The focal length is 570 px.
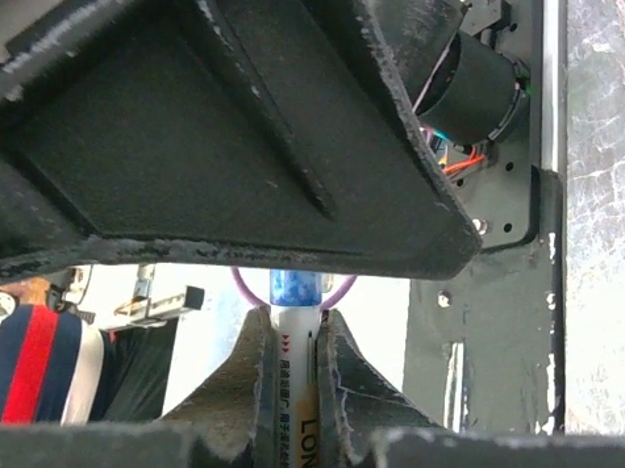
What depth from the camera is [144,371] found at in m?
0.92

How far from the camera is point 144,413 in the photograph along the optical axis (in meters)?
0.87

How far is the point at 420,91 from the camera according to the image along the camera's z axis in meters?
0.32

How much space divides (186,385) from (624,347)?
0.55 metres

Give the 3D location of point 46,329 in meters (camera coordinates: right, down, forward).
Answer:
(-0.465, 0.167, 0.981)

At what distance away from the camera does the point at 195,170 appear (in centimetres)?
9.4

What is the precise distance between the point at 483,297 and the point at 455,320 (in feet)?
0.08

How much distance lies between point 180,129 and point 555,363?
274 millimetres

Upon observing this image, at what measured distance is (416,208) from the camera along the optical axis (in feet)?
0.38

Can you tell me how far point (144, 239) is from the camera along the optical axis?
8.9cm

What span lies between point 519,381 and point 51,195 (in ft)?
0.97

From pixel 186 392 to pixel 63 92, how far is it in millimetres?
673

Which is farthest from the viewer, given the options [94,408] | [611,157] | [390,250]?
[94,408]

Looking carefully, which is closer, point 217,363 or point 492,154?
point 492,154

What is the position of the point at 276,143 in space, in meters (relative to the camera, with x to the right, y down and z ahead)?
(-0.006, -0.015, 0.098)

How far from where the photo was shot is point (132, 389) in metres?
0.94

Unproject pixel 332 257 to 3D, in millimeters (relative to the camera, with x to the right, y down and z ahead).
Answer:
(4, 4, 108)

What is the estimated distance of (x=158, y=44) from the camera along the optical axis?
8.9 centimetres

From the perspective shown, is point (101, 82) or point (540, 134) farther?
point (540, 134)

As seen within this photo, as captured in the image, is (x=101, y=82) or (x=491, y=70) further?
(x=491, y=70)

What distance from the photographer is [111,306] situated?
3.068 feet

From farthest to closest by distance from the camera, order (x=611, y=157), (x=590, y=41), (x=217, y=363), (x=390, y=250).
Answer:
1. (x=217, y=363)
2. (x=590, y=41)
3. (x=611, y=157)
4. (x=390, y=250)
